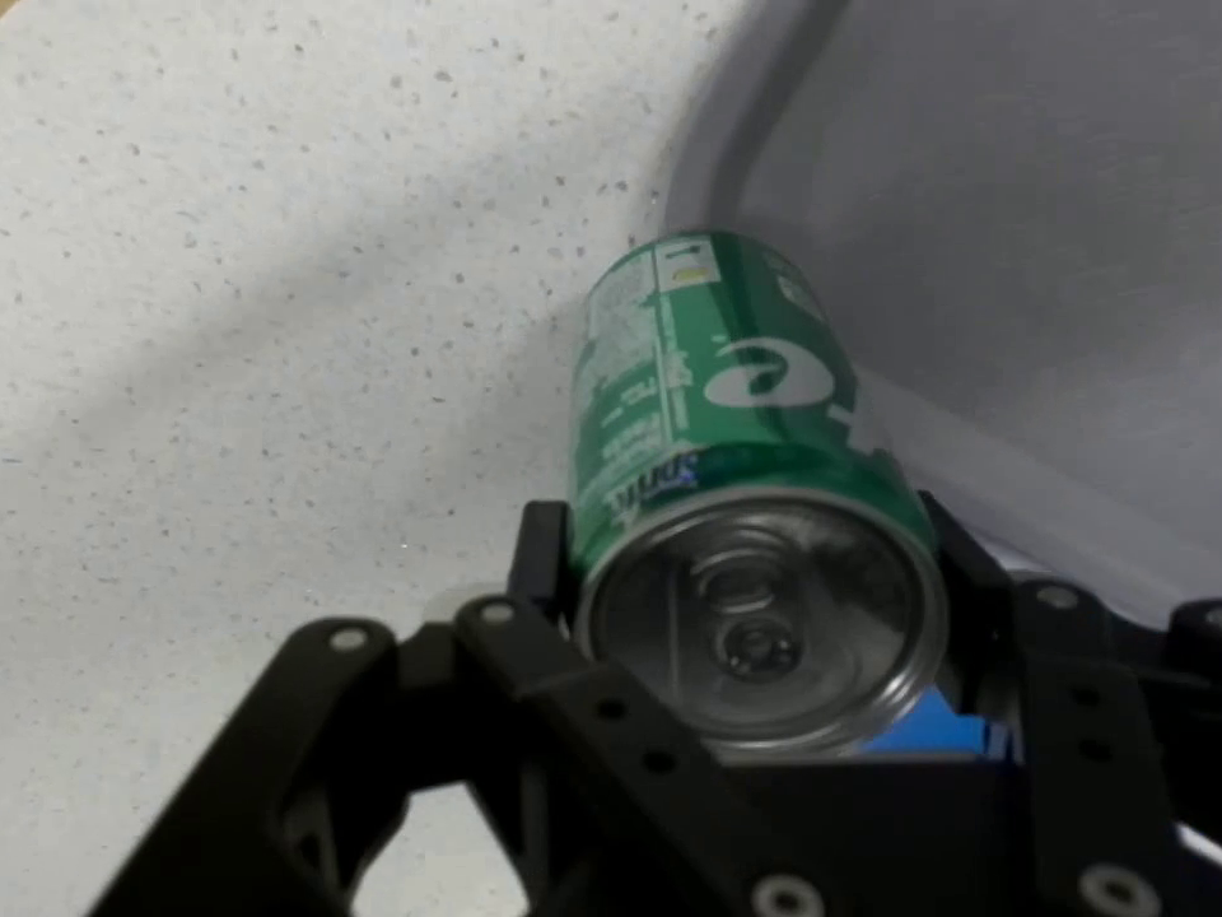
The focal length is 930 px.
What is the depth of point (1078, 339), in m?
0.240
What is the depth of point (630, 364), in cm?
16.8
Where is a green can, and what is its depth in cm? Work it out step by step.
Pixel: (754, 552)
Opposite edges: (572, 499), (909, 487)
Size in the image = sqrt((909 - 572)**2 + (499 - 487)**2) = 337 px
True size ~ 5.2 cm
Distance = focal length * true size / size in the image = 930 * 5.2 / 337 = 14.4 cm
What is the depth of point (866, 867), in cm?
8.1
